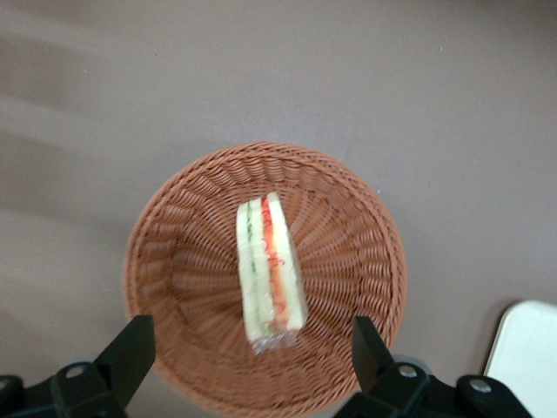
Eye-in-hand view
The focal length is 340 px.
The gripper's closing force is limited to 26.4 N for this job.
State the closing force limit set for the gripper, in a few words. 26.4 N
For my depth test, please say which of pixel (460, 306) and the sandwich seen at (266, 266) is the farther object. pixel (460, 306)
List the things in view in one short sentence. A wrapped sandwich sits in a round brown wicker basket on a grey surface, with two black gripper fingers and part of a white object with a rounded corner in view.
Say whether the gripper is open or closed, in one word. Open
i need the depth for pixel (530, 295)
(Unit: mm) about 411 millimeters
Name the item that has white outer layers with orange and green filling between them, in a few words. A wrapped sandwich
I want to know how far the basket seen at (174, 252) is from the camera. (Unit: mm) about 385 millimeters
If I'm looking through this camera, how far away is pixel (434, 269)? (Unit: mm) about 407 millimeters
